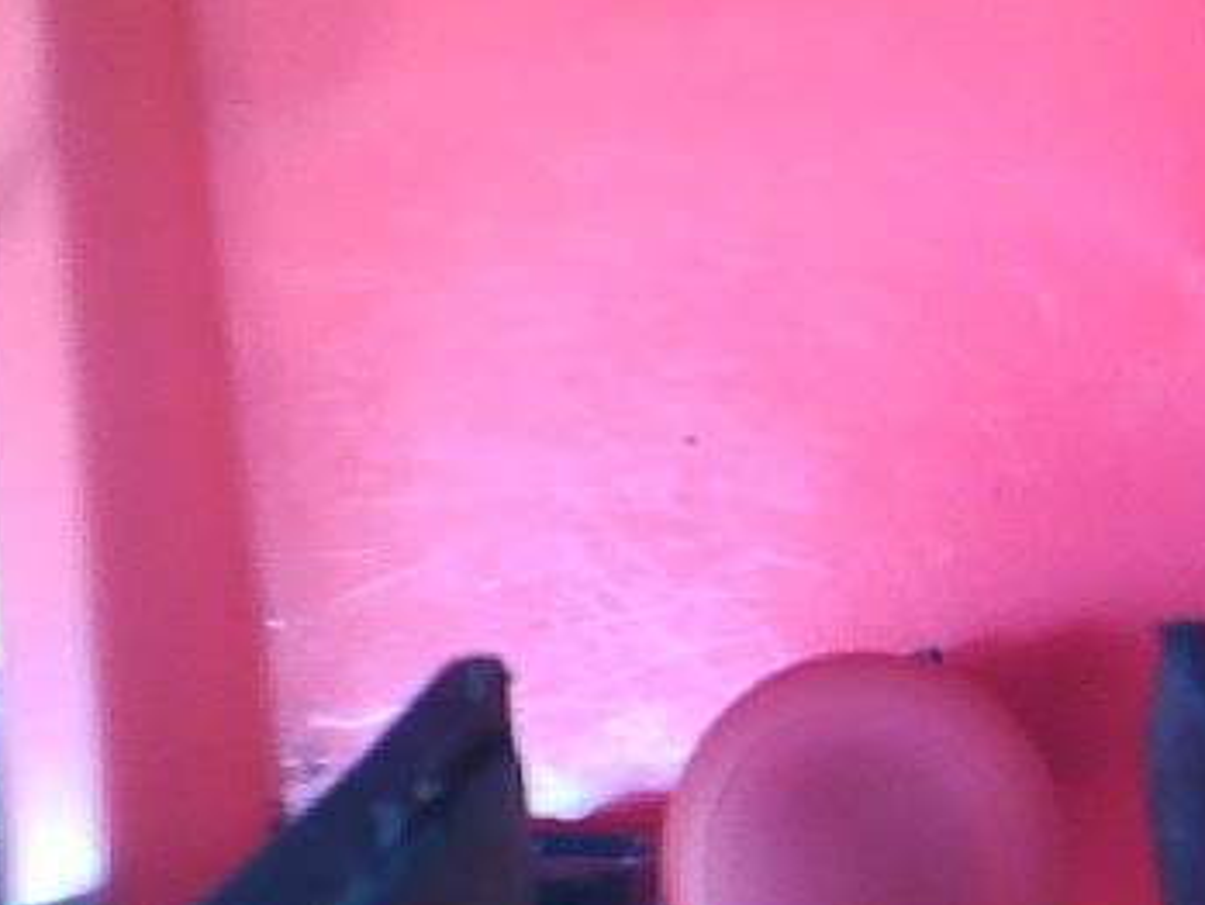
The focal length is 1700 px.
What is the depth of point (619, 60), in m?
0.261
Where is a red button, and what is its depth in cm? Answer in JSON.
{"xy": [868, 851], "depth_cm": 16.0}
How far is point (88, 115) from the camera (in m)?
0.240
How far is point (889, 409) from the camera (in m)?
0.247
